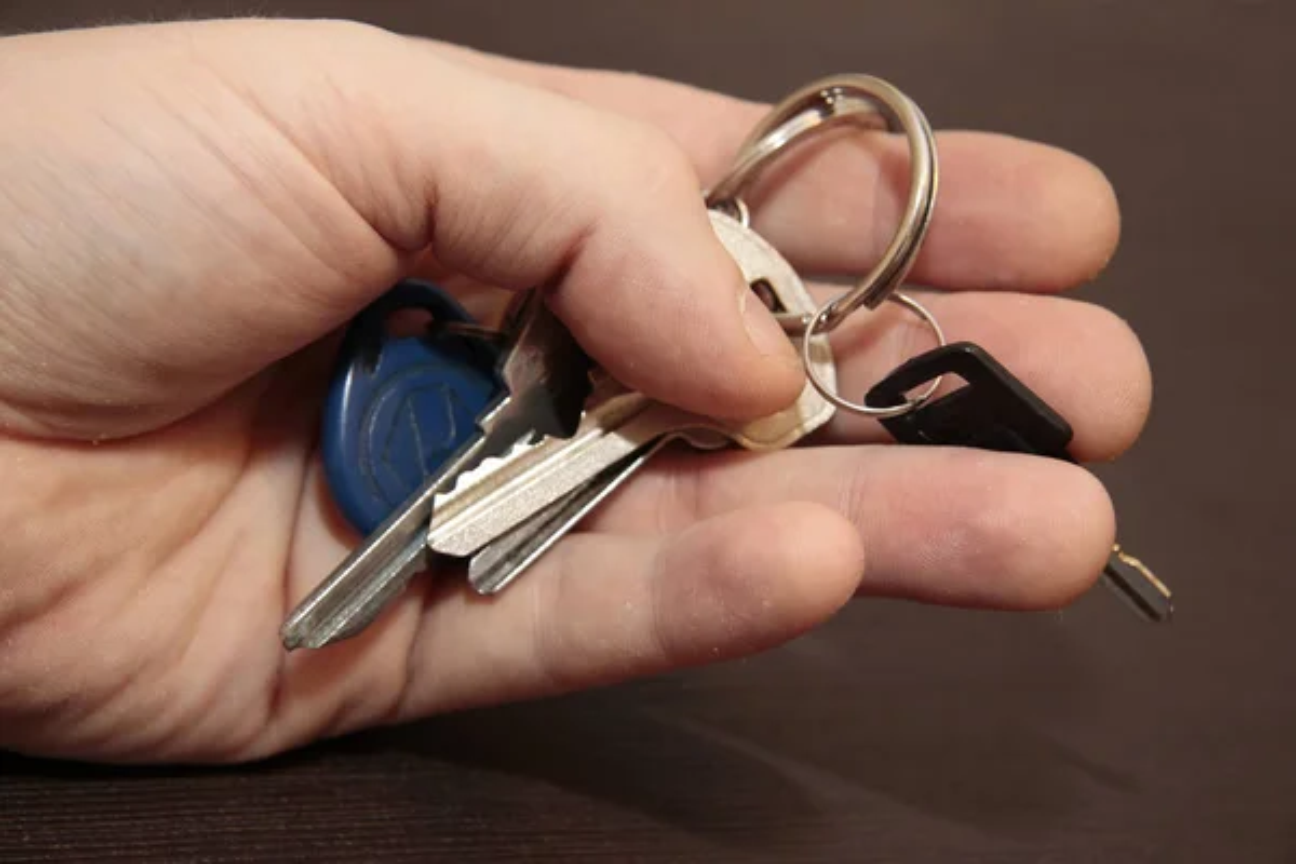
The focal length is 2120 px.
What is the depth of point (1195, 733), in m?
0.258
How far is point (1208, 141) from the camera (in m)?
0.345
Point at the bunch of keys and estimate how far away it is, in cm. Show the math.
Location: (592, 433)
Edges: (333, 491), (923, 309)
Size in pixels = √((923 - 333)² + (491 - 309)²) = 617 px
Actual size ≈ 7.1 cm
Distance = focal length × actual size / size in pixels = 2120 × 7.1 / 617 = 24.4 cm
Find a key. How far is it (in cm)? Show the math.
Location: (614, 443)
Edges: (437, 551), (813, 309)
Size in pixels = √((813 - 437)² + (551 - 309)²) = 447 px
Actual size ≈ 5.1 cm
Distance = focal length × actual size / size in pixels = 2120 × 5.1 / 447 = 24.2 cm
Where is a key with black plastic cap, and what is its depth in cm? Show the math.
Location: (1001, 430)
Edges: (914, 357), (1171, 601)
Size in pixels = √((1171 - 914)² + (601 - 357)²) = 354 px
Actual size ≈ 4.0 cm
Distance = focal length × actual size / size in pixels = 2120 × 4.0 / 354 = 24.0 cm
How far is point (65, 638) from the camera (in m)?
0.234
